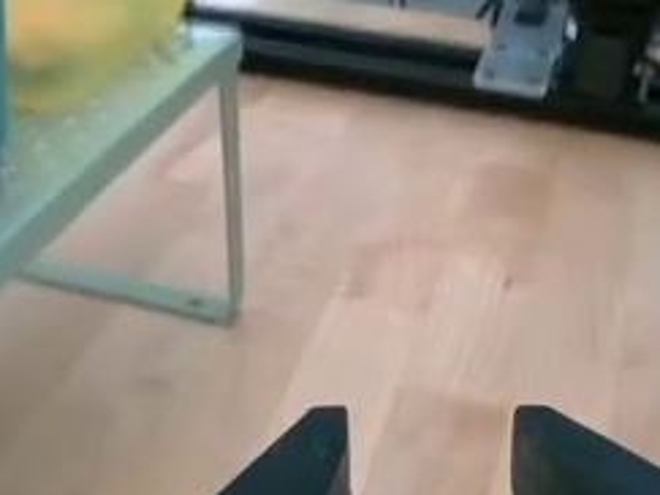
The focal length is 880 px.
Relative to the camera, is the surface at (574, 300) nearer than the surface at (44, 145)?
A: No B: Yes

A: No

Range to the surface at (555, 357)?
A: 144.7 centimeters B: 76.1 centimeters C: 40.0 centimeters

C: 40.0 centimeters

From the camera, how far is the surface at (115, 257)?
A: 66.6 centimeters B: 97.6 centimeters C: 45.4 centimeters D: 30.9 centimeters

C: 45.4 centimeters

